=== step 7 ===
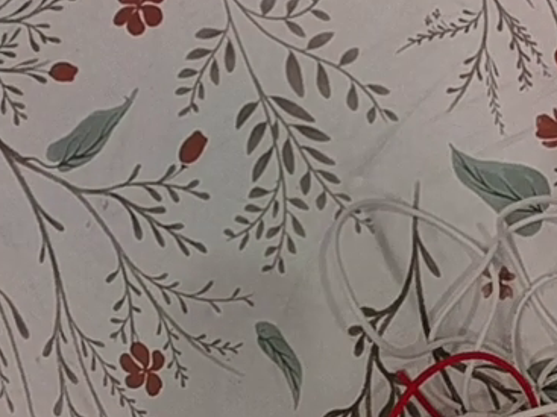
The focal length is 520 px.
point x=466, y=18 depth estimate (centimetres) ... 14.3
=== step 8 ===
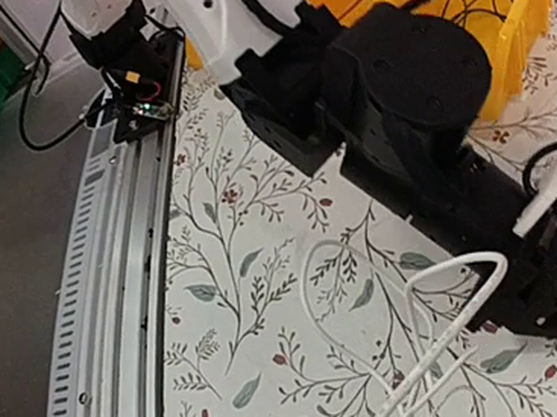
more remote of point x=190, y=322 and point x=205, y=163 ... point x=205, y=163
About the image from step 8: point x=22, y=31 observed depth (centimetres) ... 78.0
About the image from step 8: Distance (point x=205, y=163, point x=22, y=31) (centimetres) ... 52.8
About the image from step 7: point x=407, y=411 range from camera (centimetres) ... 13.1
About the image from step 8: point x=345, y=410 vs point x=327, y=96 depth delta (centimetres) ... 6.3
